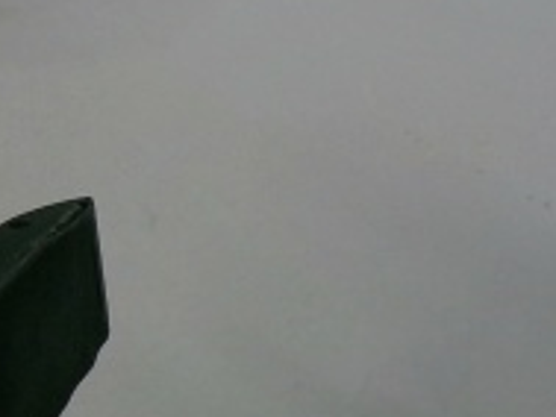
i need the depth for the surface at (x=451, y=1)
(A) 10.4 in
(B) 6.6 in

(A)

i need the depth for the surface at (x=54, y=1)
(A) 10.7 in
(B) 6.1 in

(A)

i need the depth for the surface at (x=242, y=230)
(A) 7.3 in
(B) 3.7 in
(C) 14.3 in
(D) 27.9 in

(A)

